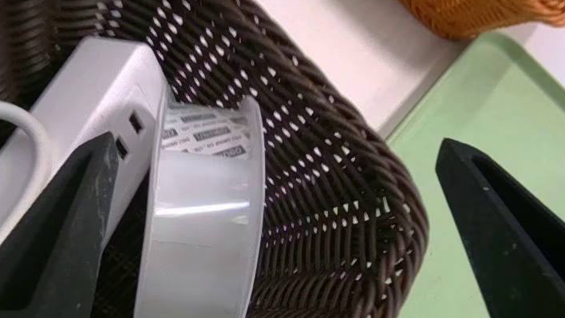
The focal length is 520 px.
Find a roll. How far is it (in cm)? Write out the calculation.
Position in the image: (197, 255)
Opposite edges: (146, 223), (260, 237)
Span in pixels = √((260 - 146)² + (237 - 223)²) = 115 px
Actual span ≈ 3.8 cm
Depth = focal length × actual span / span in pixels = 520 × 3.8 / 115 = 17.2 cm
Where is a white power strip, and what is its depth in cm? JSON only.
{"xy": [89, 90], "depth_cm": 20.4}
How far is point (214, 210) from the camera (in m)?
0.167
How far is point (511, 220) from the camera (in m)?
0.093
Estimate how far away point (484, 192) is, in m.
0.101
